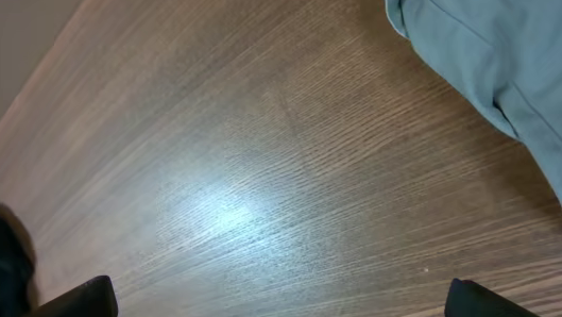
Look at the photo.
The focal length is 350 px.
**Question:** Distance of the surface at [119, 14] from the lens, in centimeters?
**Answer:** The surface at [119, 14] sits about 44.5 centimeters away.

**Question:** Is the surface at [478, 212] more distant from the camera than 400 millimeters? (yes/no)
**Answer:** No.

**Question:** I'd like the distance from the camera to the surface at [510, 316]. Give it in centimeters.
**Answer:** 6.9 centimeters.

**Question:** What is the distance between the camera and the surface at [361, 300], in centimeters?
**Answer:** Approximately 26.8 centimeters.

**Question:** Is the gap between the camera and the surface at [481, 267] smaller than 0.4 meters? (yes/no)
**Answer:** Yes.

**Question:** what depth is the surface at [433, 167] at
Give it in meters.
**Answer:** 0.242 meters from the camera.

